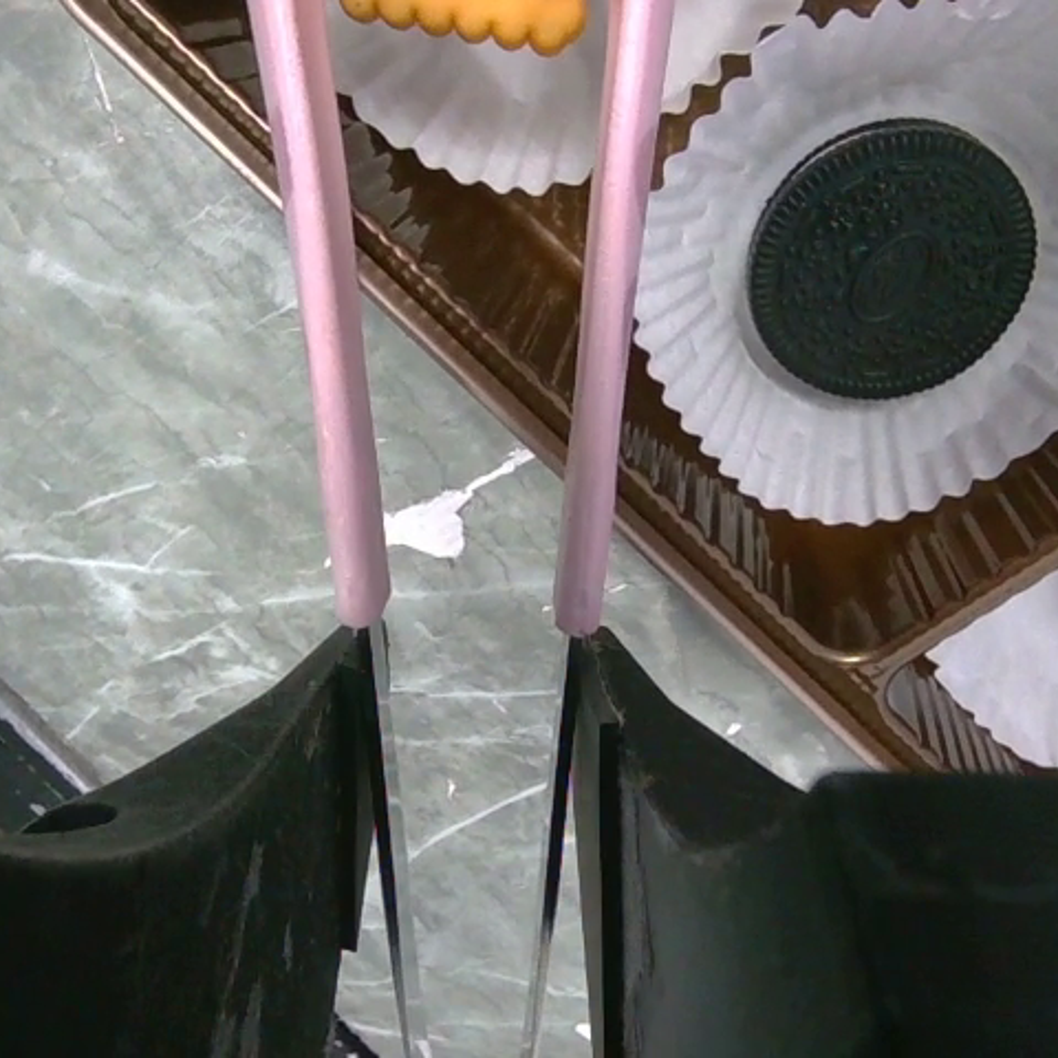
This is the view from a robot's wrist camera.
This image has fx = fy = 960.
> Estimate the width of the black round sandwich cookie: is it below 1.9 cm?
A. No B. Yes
A. No
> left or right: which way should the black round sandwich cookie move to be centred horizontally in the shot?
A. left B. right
A. left
